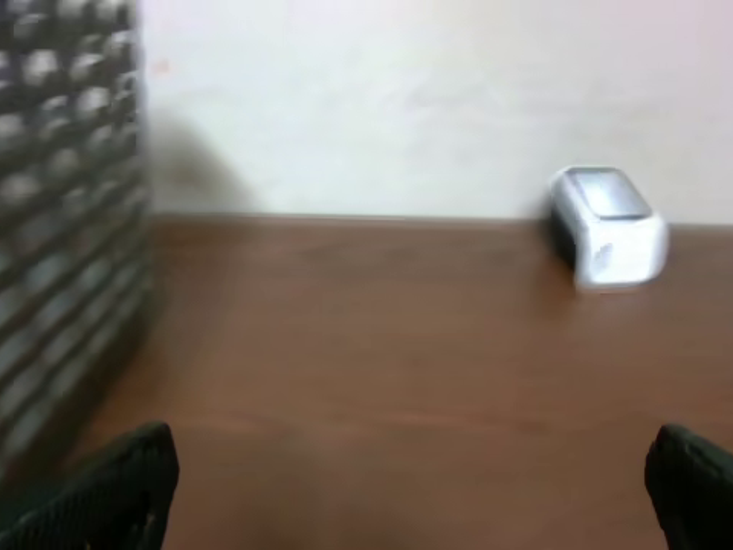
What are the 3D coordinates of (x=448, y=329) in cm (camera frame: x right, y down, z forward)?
(7.3, 4.8, 43.2)

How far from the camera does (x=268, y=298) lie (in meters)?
0.466

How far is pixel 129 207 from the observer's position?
336 mm

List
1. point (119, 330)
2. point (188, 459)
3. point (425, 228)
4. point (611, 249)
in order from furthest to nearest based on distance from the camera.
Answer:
point (425, 228)
point (611, 249)
point (119, 330)
point (188, 459)

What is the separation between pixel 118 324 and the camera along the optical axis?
34.7 cm

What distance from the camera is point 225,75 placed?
0.563 m

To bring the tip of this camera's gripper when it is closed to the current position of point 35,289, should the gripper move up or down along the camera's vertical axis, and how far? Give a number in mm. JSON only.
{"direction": "up", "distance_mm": 27}

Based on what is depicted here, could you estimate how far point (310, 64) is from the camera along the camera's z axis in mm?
559

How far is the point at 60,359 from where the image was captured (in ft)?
0.919

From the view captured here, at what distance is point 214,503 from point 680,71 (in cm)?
65.0

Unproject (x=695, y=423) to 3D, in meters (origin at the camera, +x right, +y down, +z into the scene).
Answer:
(0.237, 0.107, 0.335)

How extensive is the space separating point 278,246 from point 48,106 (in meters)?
0.324

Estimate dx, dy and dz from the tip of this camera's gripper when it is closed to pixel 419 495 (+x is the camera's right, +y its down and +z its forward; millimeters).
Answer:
(24, 94, 190)

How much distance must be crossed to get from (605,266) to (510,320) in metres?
0.124

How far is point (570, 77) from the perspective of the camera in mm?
563

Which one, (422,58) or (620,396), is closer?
(620,396)

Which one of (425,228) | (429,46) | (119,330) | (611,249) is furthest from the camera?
(425,228)

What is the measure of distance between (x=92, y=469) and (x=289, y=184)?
565 mm

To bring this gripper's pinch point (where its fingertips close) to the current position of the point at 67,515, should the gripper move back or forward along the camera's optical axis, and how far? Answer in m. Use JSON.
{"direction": "back", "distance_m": 0.021}

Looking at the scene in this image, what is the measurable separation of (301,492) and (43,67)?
250 millimetres

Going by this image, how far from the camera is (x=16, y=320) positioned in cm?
24.0

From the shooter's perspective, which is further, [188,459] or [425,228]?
[425,228]

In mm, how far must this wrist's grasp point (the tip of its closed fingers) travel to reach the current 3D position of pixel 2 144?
219

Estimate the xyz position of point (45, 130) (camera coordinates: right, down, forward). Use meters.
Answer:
(-0.149, -0.067, 0.243)

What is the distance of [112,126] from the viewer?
0.303 m

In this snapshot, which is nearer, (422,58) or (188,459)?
(188,459)

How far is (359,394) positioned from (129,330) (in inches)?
6.72
